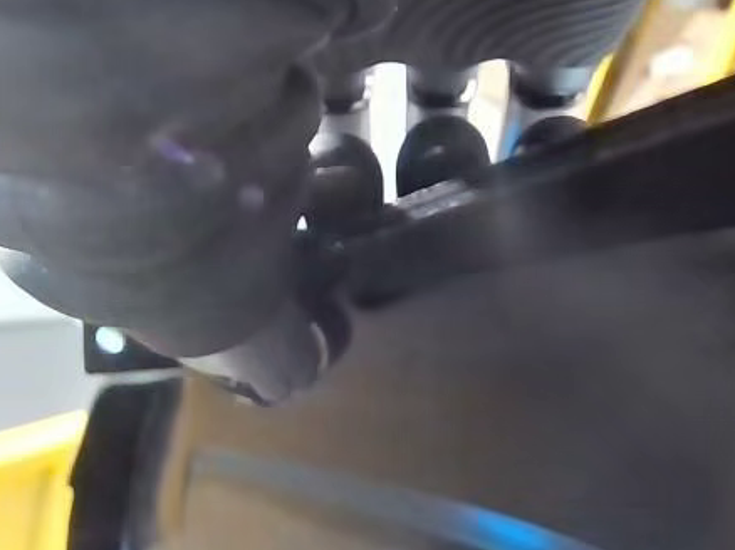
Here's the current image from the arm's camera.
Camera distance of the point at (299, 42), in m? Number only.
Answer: 0.059
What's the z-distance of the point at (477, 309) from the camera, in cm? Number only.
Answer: 10.1
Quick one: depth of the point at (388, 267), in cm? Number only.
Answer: 10.8
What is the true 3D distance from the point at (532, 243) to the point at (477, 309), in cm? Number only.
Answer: 1.7
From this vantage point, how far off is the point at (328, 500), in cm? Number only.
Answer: 12.3
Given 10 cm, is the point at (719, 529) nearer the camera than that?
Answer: Yes.
